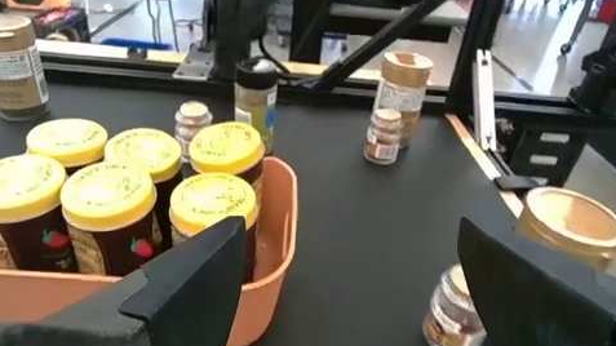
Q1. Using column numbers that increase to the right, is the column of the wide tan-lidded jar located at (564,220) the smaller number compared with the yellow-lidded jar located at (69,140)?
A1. no

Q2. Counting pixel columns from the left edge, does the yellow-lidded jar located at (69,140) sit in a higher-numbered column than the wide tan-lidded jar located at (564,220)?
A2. no

